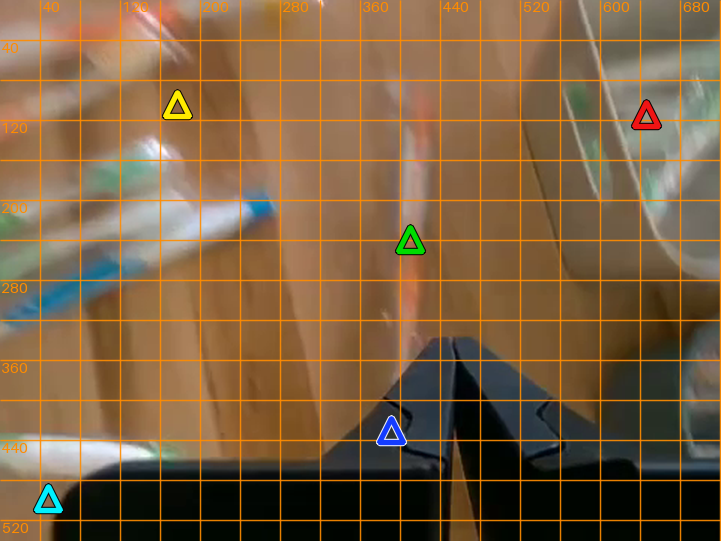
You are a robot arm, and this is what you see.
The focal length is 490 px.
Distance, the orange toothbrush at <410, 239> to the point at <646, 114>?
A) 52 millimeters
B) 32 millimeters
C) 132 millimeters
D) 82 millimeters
C)
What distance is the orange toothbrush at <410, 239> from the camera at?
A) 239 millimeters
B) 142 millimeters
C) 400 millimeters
A)
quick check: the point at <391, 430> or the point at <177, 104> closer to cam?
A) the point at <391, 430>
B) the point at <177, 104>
A)
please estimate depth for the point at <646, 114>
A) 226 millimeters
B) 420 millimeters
A)
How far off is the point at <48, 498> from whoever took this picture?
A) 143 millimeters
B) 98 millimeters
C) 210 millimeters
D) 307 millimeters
C)
